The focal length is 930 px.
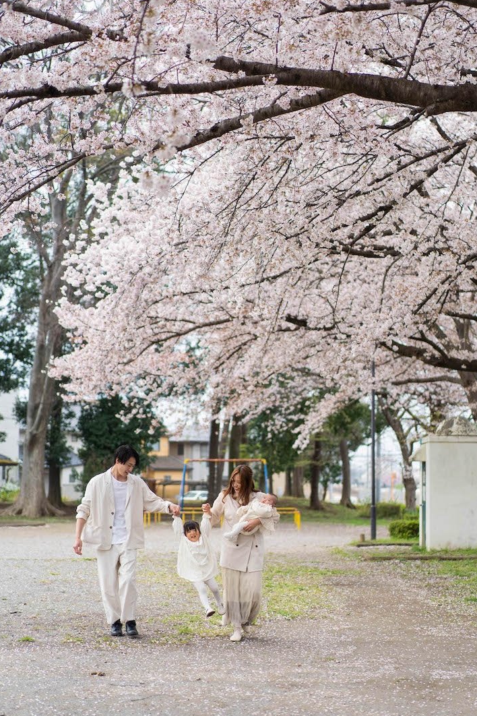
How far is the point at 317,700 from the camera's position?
217 inches

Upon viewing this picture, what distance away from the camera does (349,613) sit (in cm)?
971

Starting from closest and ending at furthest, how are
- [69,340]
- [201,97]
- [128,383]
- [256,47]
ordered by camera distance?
[256,47]
[201,97]
[128,383]
[69,340]

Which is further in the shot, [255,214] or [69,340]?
[69,340]

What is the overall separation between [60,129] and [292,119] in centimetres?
227

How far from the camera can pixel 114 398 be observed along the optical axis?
39210 mm

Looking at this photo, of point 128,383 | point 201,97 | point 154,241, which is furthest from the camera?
point 128,383

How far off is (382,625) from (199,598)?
285 cm

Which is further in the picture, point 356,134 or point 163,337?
point 163,337

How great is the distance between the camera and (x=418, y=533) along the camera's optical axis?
74.1 feet

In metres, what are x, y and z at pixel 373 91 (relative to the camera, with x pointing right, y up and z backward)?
(0.94, 1.86, -6.50)

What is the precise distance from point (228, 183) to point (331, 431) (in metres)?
29.4

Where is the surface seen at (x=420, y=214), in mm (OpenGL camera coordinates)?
(2616, 2062, -13425)

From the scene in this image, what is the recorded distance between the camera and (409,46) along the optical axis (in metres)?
10.1

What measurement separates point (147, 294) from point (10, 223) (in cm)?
692

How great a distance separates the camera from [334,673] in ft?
20.9

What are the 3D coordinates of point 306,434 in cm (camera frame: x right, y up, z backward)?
(189, -213, -2599)

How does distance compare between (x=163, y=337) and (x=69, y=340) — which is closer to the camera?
(x=163, y=337)

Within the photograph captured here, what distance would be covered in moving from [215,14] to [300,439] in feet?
65.3

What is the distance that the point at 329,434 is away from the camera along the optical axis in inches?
1771

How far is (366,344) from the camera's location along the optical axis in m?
13.9

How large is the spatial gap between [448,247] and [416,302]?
3.57 feet

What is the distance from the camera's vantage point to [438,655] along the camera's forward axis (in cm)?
714
